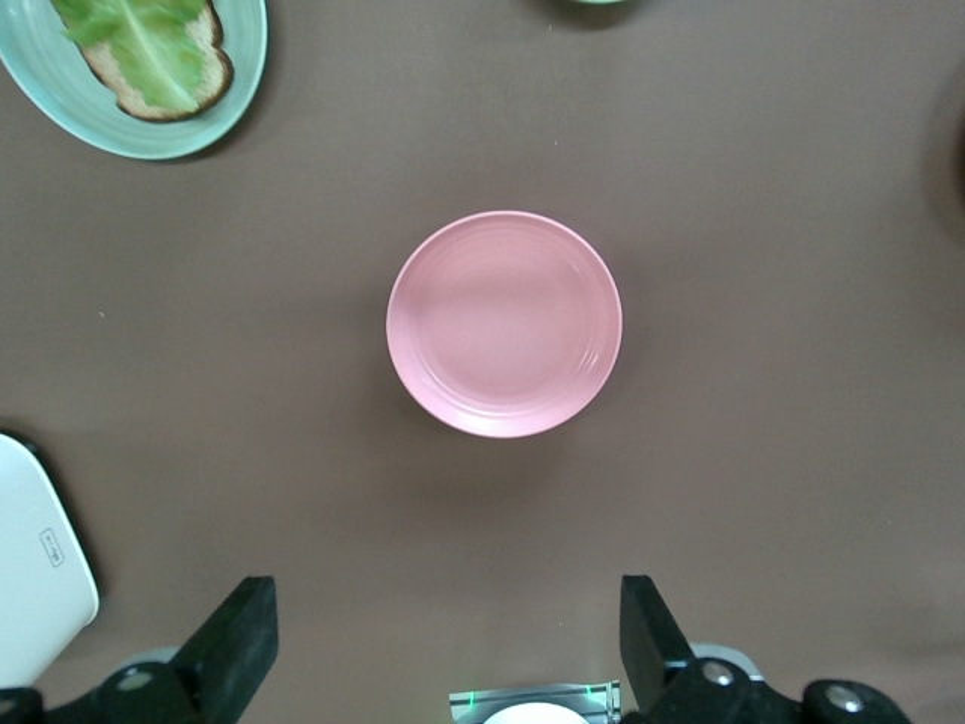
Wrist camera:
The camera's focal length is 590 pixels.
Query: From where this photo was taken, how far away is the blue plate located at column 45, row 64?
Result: The depth is 43.2 centimeters.
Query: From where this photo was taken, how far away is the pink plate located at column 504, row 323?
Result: The depth is 51.1 centimeters.
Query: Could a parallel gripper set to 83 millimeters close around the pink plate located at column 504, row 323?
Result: No.
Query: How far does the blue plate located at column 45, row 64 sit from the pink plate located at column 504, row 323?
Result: It's about 39.9 centimeters.
